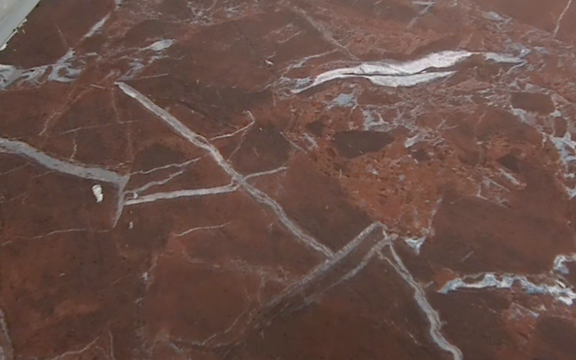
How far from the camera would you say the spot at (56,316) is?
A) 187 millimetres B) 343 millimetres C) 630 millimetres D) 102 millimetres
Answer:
A
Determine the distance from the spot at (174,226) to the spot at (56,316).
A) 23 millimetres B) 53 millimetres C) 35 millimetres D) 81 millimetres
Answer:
B
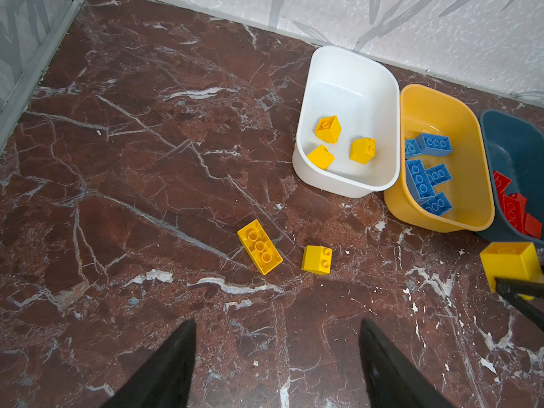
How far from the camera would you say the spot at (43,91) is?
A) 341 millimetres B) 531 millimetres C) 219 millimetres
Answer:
A
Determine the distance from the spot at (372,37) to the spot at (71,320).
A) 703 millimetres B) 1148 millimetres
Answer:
A
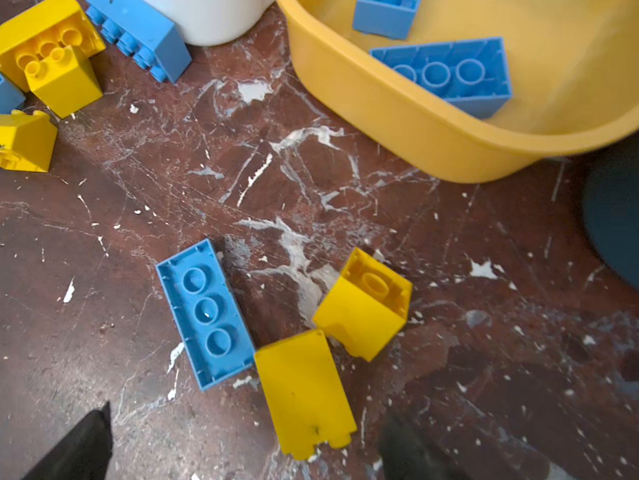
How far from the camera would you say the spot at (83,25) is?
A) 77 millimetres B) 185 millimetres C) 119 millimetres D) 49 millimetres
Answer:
B
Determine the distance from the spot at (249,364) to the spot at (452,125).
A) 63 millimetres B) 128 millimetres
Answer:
B
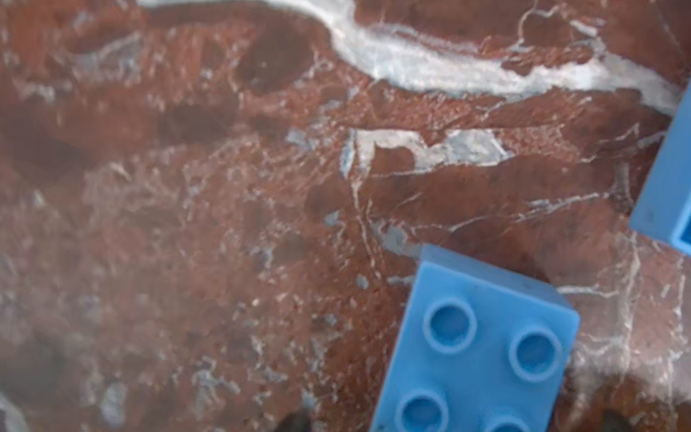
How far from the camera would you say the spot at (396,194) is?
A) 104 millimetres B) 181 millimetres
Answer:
A
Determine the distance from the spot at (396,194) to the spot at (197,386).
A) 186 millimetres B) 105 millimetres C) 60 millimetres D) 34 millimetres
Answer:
C
